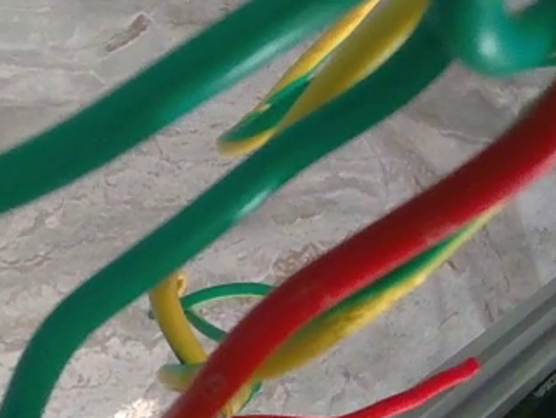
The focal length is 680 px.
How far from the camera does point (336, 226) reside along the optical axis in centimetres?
32.5

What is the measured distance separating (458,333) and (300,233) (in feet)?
0.417

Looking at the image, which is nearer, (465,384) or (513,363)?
(465,384)

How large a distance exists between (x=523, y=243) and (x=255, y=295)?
21.6 cm

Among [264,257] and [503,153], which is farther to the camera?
[264,257]

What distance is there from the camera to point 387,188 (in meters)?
0.351

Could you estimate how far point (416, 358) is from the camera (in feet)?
1.174

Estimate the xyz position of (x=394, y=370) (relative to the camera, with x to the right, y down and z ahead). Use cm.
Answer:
(5.6, 7.9, 34.5)

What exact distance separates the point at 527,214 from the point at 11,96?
329mm

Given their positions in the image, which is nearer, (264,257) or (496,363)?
(264,257)

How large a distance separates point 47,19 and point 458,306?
263 millimetres

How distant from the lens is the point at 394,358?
1.135ft

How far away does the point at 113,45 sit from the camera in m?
0.250

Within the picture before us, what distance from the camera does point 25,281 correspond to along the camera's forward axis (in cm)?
21.9

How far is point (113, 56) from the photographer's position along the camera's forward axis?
9.83 inches

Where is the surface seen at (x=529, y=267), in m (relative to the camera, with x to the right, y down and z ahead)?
(0.150, 0.036, 0.438)

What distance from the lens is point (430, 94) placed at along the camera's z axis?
38.3cm
